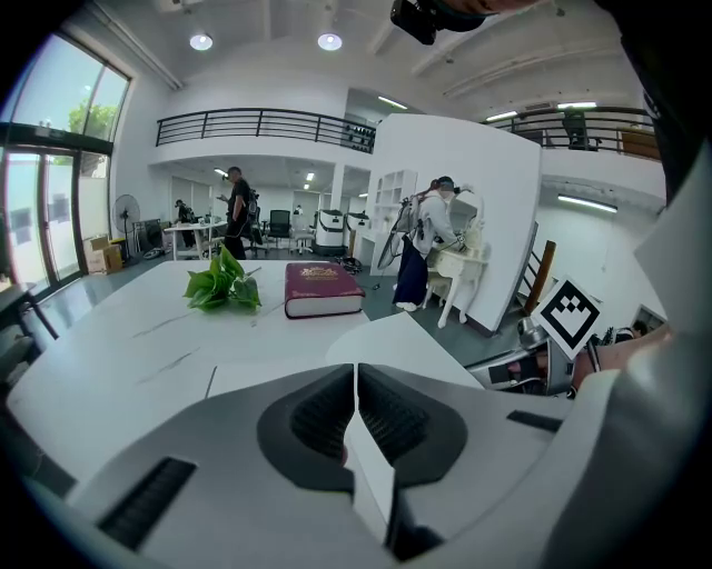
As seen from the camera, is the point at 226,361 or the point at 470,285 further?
the point at 470,285

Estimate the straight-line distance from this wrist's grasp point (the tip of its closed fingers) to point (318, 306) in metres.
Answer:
0.22

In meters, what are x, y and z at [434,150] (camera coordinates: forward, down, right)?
(2.116, -2.033, 1.254)

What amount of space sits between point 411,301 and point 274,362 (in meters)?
1.91

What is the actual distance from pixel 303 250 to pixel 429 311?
323.6 centimetres

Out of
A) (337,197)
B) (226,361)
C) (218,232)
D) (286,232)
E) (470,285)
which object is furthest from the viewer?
(337,197)

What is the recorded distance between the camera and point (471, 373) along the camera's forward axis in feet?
0.53

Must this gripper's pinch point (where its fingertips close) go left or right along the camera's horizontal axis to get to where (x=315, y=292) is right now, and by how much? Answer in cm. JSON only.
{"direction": "left", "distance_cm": 8.3}

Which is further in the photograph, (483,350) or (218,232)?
(218,232)

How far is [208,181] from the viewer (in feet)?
15.33

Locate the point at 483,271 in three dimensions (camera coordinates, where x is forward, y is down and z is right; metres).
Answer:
(1.634, -0.092, 1.454)

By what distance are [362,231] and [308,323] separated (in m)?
3.42

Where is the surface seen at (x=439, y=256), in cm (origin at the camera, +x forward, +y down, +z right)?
(173.6, -26.3, 94.4)

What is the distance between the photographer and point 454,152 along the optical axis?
1800mm

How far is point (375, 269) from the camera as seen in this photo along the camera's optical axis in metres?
3.00

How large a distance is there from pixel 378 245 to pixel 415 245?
3.788 feet

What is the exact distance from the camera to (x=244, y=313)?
296 mm

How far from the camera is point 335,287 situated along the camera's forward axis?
35.5cm

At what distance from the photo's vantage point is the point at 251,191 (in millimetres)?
2124

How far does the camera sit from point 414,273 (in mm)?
1804

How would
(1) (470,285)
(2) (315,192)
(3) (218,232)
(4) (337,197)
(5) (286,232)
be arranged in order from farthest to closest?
(2) (315,192)
(4) (337,197)
(5) (286,232)
(3) (218,232)
(1) (470,285)

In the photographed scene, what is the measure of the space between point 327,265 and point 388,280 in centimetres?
246.7

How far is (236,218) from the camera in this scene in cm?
205.1

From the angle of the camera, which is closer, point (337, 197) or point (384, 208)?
point (384, 208)

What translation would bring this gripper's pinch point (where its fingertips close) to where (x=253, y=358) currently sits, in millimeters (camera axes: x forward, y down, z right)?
(97, 59, -152)

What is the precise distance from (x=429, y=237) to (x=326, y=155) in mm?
3804

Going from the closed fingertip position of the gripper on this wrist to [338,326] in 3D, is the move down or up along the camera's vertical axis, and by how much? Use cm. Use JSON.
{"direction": "down", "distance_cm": 3.3}
